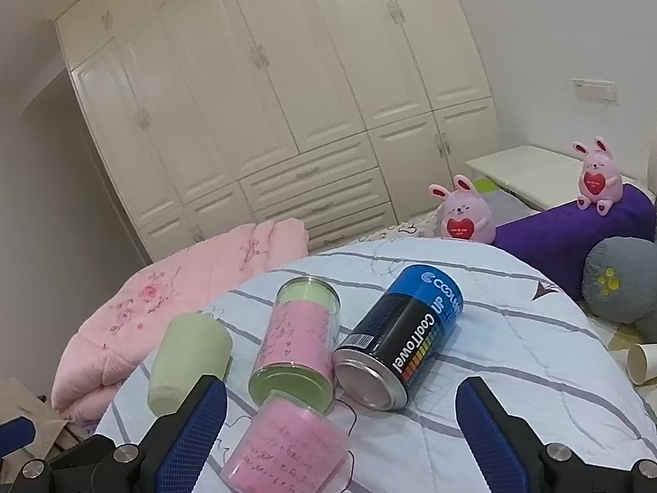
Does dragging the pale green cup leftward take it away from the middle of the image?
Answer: yes
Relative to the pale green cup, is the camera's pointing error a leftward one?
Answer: no
